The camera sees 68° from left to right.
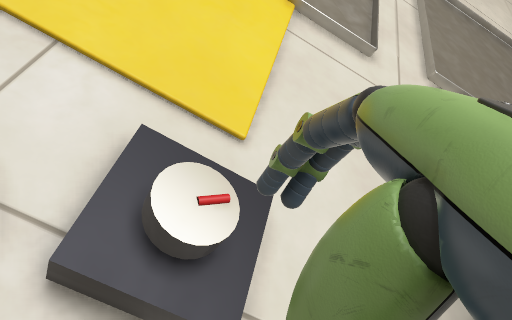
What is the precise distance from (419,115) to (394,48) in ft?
3.386

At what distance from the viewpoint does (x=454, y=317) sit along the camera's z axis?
57.1 cm

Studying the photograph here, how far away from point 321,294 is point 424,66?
1103mm

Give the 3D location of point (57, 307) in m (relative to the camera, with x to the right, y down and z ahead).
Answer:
(-0.181, 0.135, 0.346)

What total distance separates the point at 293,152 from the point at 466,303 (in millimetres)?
132

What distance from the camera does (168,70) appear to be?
562 mm

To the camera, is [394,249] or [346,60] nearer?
[394,249]

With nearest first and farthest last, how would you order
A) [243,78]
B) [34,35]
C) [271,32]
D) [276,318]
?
[276,318]
[34,35]
[243,78]
[271,32]

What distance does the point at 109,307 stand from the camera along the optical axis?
36.5 centimetres

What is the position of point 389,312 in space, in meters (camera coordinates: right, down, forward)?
(0.027, 0.031, 0.078)

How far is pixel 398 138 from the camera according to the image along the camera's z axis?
9.2 centimetres

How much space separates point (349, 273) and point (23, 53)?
0.530 meters

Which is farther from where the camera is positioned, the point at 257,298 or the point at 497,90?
the point at 497,90

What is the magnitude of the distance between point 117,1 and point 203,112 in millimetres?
236

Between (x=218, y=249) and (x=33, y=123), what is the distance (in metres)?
0.257

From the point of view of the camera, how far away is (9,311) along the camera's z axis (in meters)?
0.328

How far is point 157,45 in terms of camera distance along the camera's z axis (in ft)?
1.908

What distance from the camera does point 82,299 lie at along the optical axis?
358 mm

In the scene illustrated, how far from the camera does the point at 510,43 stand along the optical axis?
5.116 feet

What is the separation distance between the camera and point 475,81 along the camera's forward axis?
1.155 m

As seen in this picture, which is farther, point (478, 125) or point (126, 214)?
point (126, 214)

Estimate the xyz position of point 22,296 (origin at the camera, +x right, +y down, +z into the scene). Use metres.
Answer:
(-0.209, 0.122, 0.338)

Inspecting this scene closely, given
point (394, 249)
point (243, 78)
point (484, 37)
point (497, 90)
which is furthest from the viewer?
point (484, 37)
